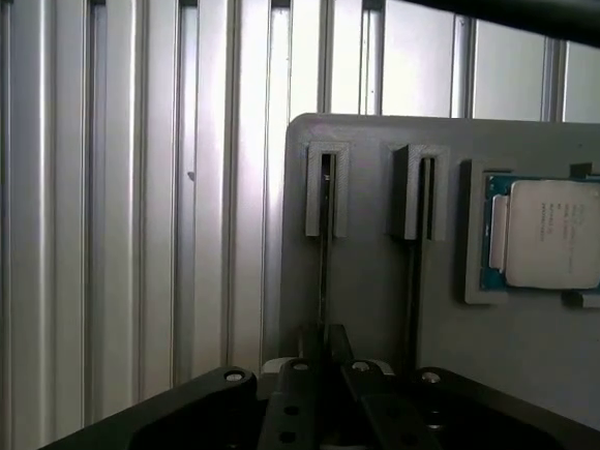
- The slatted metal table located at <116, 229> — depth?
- I'd estimate 17.9 cm.
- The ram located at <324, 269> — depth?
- I'd estimate 16.9 cm.
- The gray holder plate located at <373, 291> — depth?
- I'd estimate 17.1 cm.
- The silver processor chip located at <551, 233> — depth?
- I'd estimate 15.8 cm.
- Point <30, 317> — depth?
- I'd estimate 18.0 cm.
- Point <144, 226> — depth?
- I'd estimate 17.9 cm.
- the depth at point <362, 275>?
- That's 17.1 cm.
